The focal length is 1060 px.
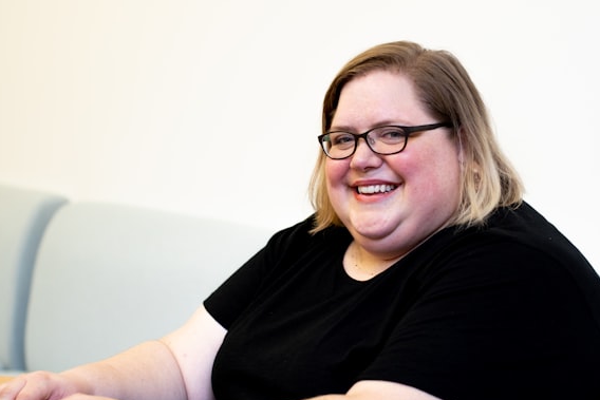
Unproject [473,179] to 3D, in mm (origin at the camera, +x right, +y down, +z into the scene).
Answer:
(237, -27, 1441)

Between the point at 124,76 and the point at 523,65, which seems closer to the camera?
the point at 523,65

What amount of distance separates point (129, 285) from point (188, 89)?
53 centimetres

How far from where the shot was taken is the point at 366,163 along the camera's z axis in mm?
1465

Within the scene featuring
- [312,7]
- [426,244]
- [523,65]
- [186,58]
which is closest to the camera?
[426,244]

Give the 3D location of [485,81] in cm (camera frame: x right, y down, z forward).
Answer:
(32, -20, 179)

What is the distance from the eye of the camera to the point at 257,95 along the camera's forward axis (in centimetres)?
233

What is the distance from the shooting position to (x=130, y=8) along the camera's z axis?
2.76m

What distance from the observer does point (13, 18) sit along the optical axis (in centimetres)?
333

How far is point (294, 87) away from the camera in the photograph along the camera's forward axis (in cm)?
222

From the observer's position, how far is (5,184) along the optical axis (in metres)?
3.28

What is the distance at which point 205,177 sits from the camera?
2.50m

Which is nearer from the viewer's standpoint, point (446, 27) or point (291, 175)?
point (446, 27)

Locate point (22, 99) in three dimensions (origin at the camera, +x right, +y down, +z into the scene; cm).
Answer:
(-85, -31, 330)

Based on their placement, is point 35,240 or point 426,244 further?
point 35,240

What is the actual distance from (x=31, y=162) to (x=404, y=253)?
6.66ft

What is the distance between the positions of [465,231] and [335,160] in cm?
24

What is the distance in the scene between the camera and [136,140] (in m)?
2.76

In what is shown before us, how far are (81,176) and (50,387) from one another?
64.3 inches

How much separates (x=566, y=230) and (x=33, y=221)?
62.0 inches

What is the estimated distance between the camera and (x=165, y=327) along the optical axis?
2.15 metres

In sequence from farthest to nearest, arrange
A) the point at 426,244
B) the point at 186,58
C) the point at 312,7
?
1. the point at 186,58
2. the point at 312,7
3. the point at 426,244

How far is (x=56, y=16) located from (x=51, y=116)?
0.29 metres
